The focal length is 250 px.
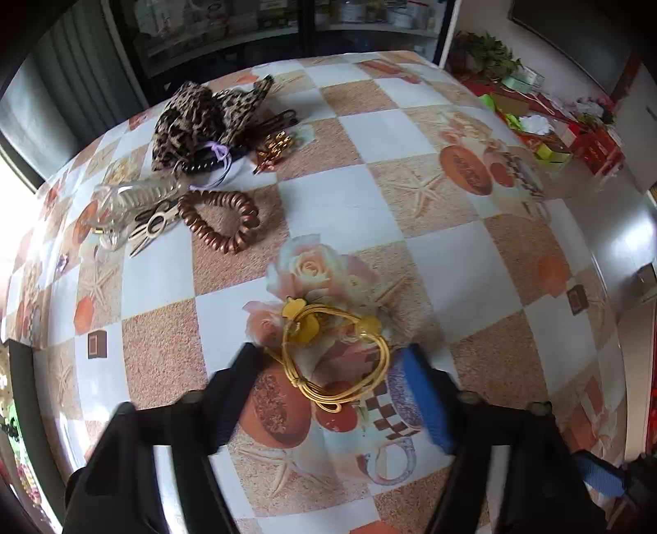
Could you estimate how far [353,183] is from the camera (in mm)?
161

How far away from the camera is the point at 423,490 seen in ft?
0.310

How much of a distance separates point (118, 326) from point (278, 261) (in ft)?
0.402

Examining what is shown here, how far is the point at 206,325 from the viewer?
0.127 m

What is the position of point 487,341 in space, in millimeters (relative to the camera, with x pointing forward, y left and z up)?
(123, -90, -35)

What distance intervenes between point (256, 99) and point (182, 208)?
92mm

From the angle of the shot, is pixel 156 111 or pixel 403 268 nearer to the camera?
pixel 403 268

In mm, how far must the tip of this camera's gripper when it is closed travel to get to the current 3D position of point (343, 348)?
9

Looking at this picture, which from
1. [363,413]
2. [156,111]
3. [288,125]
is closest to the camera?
[363,413]

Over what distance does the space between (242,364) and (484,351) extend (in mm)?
126

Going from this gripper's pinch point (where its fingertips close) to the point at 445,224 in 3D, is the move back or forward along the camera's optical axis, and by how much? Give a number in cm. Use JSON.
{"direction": "forward", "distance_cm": 1.9}

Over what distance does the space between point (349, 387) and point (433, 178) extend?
14.9 centimetres

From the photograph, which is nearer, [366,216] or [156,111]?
[366,216]

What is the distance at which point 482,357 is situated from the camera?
12.0 cm

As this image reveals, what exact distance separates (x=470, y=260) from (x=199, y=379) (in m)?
0.172

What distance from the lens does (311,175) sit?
0.164 metres

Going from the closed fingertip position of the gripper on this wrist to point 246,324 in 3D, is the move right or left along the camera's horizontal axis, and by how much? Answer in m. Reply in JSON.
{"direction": "left", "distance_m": 0.044}

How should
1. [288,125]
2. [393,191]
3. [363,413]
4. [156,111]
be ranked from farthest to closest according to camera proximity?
[156,111] → [288,125] → [393,191] → [363,413]

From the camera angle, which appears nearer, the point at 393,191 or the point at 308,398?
the point at 308,398

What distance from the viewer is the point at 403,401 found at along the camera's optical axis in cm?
11.4

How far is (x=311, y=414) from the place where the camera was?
0.112 meters

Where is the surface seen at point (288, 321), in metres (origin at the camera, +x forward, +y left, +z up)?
(0.119, 0.020, -0.020)

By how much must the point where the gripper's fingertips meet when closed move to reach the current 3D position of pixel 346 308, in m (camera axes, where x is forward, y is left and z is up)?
(0.001, -0.008, 0.020)

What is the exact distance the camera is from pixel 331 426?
11.0 centimetres

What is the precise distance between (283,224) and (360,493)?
0.520 feet

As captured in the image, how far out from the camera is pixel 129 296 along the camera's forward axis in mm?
132

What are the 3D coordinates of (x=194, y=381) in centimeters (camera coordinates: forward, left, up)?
(11.5, 7.4, -5.4)
